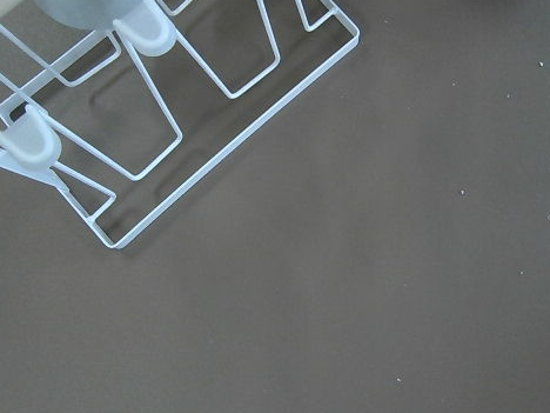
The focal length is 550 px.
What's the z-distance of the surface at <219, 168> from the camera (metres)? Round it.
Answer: 0.39 metres from the camera.
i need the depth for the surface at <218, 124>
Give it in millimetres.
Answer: It's about 394 millimetres away.
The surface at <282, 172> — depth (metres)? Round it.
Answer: I'd say 0.39 metres.
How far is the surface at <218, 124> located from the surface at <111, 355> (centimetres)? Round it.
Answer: The distance is about 17 centimetres.
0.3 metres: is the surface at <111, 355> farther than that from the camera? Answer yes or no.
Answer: Yes
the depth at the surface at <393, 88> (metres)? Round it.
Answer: Around 0.39 metres.
